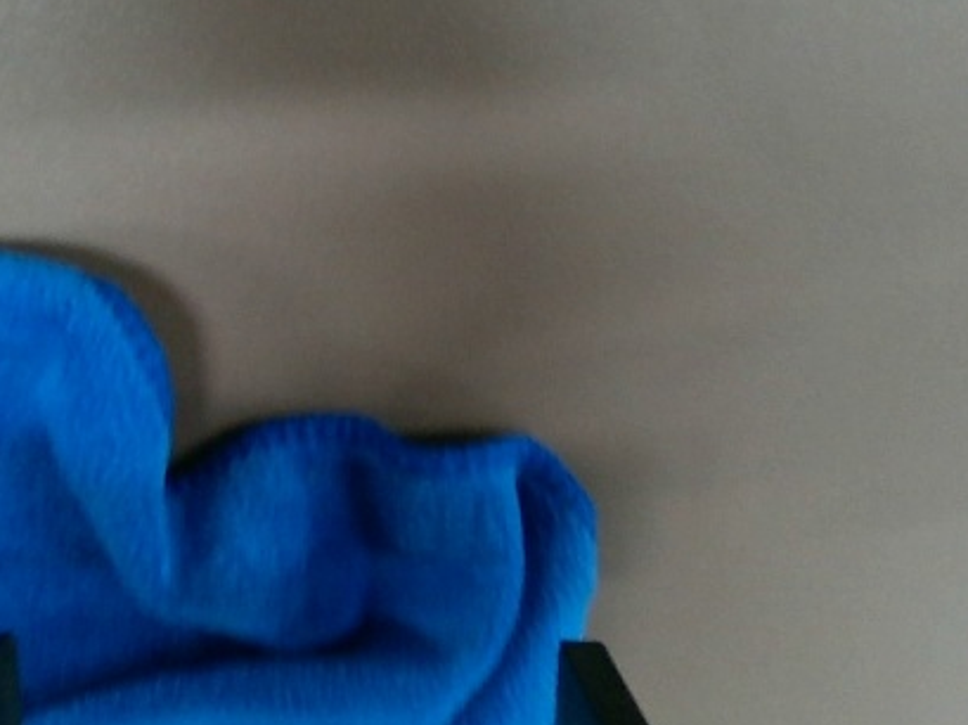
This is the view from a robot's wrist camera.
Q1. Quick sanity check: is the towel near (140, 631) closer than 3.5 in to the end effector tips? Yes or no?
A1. Yes.

